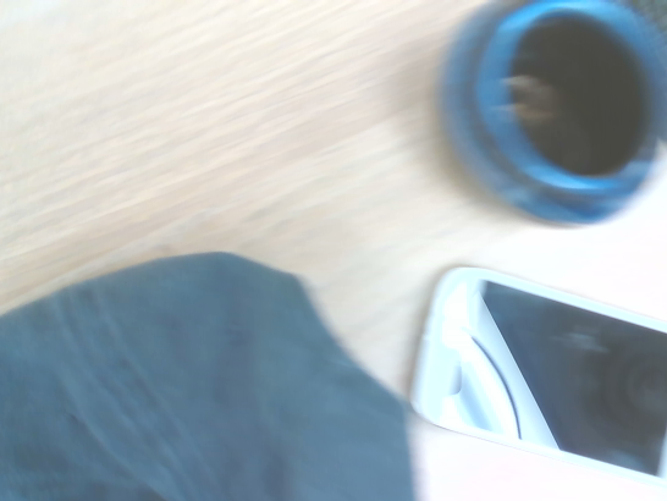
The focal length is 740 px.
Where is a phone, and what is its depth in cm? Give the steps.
Pixel: (533, 367)
Opposite edges: (552, 456), (594, 302)
Apparent span = √((594 - 552)² + (456 - 302)²) = 160 px
True span ≈ 6.7 cm
Depth = focal length × true span / apparent span = 740 × 6.7 / 160 = 31.0 cm
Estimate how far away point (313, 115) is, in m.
0.310
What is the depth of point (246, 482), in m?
0.279
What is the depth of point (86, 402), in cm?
26.4
